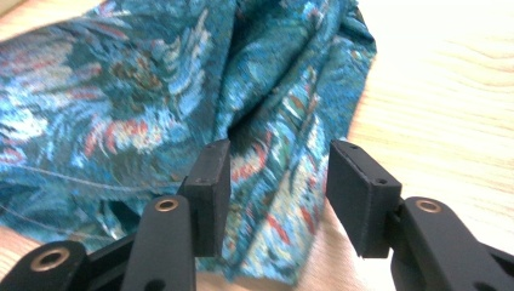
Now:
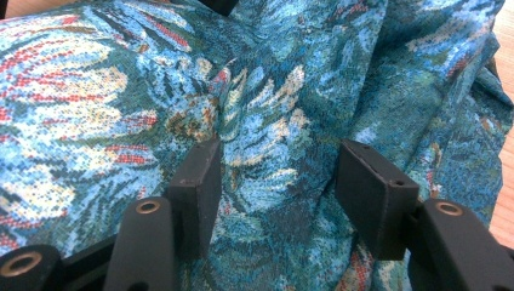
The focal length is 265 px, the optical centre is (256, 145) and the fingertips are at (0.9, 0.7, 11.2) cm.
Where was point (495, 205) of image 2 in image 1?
[357, 103]
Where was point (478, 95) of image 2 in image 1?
[349, 36]
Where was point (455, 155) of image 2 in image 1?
[334, 78]
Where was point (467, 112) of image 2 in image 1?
[342, 49]
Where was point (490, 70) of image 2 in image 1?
[355, 18]
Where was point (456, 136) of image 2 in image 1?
[334, 66]
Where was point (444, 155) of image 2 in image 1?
[322, 77]
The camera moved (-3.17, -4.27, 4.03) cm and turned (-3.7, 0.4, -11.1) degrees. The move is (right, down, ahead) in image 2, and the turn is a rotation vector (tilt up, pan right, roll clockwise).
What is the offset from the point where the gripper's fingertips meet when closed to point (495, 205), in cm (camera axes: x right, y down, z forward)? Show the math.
In image 1: (357, 103)
Lens distortion: small
Without the rotation = (357, 103) rotated by (3.7, -0.4, 11.1) degrees = (364, 106)
Disparity in x = 364 - 495 = -131 px
Pixels from centre = 364 - 256 = 108 px
Depth = (focal length × move right - pixels from centre × move ahead) / disparity = (265 × (-3.17) - 108 × 4.03) / (-131) = (-840.05 - 435.24) / (-131) = -1275.29 / (-131) = 9.7 cm
Right of the camera = (x - centre x) × depth / focal length = (495 - 256) × 9.7 / 265 = 8.7 cm
Down from the camera = (y - centre y) × depth / focal length = (205 - 145) × 9.7 / 265 = 2.2 cm
From the fingertips = (right, down, depth) - fingertips = (8.7, 2.2, 9.7) - (0.9, 0.7, 11.2) = (7.8, 1.5, -1.5) cm
If I closed now, would that point be between the fingertips? no
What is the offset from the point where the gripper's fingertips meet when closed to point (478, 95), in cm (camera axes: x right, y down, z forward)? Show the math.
In image 1: (349, 36)
Lens distortion: small
Without the rotation = (349, 36) rotated by (3.7, -0.4, 11.1) degrees = (371, 36)
Disparity in x = 371 - 478 = -107 px
Pixels from centre = 371 - 256 = 115 px
Depth = (focal length × move right - pixels from centre × move ahead) / disparity = (265 × (-3.17) - 115 × 4.03) / (-107) = (-840.05 - 463.45) / (-107) = -1303.5 / (-107) = 12.2 cm
Right of the camera ≈ 10.4 cm
Down from the camera ≈ -2.3 cm
From the fingertips = (right, down, depth) - fingertips = (10.4, -2.3, 12.2) - (0.9, 0.7, 11.2) = (9.5, -3.0, 1.0) cm
If I closed now, would that point be between the fingertips? no
